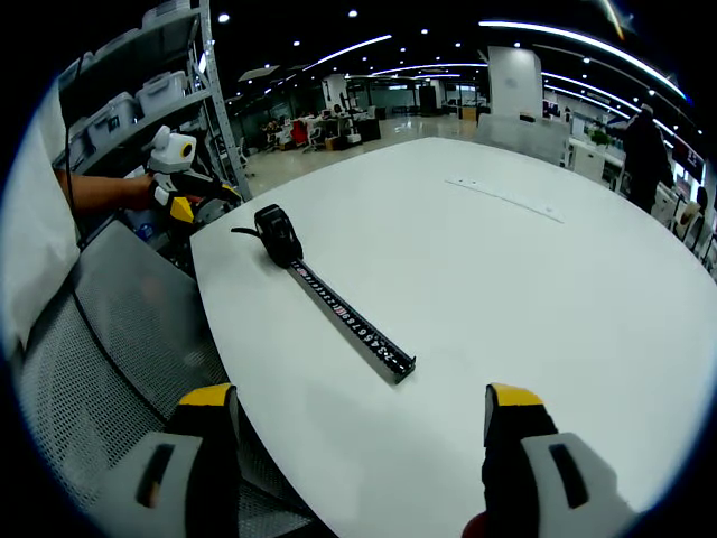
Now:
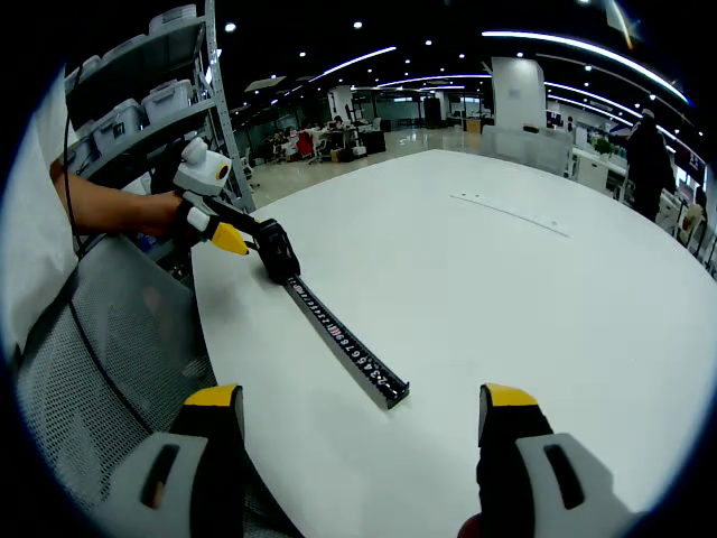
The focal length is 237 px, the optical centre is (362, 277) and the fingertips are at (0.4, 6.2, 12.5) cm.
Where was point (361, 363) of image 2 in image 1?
[368, 341]
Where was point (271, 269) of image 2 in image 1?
[274, 254]
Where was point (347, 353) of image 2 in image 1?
[354, 331]
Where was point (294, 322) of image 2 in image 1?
[299, 304]
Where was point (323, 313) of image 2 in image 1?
[328, 294]
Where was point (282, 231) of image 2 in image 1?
[285, 216]
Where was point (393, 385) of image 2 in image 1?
[400, 360]
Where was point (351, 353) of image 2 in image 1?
[357, 331]
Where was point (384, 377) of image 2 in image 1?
[391, 353]
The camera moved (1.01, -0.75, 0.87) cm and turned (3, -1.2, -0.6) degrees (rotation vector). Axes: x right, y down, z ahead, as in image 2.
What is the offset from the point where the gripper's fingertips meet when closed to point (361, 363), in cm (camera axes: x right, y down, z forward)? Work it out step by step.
Match in image 1: (368, 341)
Lens distortion: too large to triangulate
Depth: about 21.1 cm
Right of the camera: about -0.2 cm
Down from the camera: about 8.1 cm
Offset = (right, down, depth) - fingertips = (-0.2, 8.1, 21.1) - (0.4, 6.2, 12.5) = (-0.6, 1.9, 8.6) cm
If I closed now, would that point be between the fingertips? no
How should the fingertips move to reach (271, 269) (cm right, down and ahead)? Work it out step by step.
Match in image 1: (274, 254)
Lens distortion: small
Corrected for the turn = (274, 254) rotated by (-3, 1.2, 0.6) degrees = (280, 266)
Disparity in x = 280 - 271 = 9 px, too small to triangulate
Depth: about 33.8 cm
Right of the camera: about -13.7 cm
Down from the camera: about -1.1 cm
Offset = (right, down, depth) - fingertips = (-13.7, -1.1, 33.8) - (0.4, 6.2, 12.5) = (-14.1, -7.3, 21.3) cm
If I closed now, would that point be between the fingertips? no
